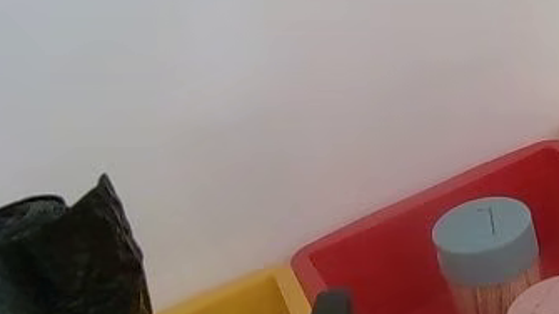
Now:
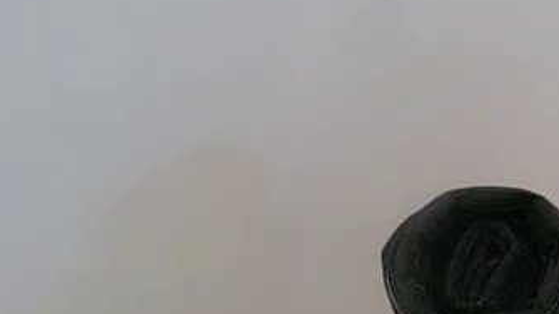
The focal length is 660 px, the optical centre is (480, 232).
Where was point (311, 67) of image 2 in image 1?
out of view
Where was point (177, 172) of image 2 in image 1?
out of view
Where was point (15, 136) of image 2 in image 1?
out of view
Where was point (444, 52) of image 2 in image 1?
out of view
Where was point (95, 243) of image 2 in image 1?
out of view
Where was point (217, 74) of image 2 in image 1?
out of view
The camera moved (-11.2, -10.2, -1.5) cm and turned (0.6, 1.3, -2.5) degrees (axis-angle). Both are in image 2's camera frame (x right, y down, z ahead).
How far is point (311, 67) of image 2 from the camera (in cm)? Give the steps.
In image 1: out of view, so can't triangulate
Estimated depth ≈ 26.7 cm
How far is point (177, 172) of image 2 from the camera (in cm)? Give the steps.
In image 1: out of view, so can't triangulate
Estimated depth ≈ 26.3 cm
